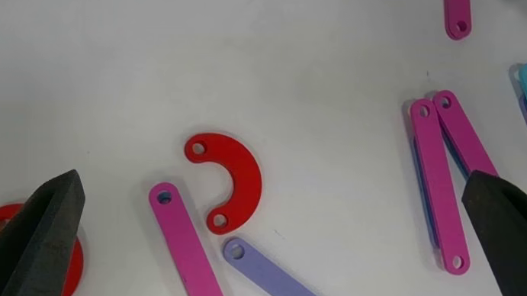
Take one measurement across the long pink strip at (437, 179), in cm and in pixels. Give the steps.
True size: about 12.9 cm
Edge pixels: (419, 99), (458, 274)
Size in the image = sqrt((458 - 419)^2 + (274 - 99)^2) = 179 px
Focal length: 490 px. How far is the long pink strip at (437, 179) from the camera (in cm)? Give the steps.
Distance from the camera = focal length * true size / size in the image = 490 * 12.9 / 179 = 35.3 cm
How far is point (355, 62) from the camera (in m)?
0.364
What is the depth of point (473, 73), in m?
0.383
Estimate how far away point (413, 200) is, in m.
0.362
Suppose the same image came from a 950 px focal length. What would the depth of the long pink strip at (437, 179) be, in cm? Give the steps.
Distance from the camera = focal length * true size / size in the image = 950 * 12.9 / 179 = 68.5 cm
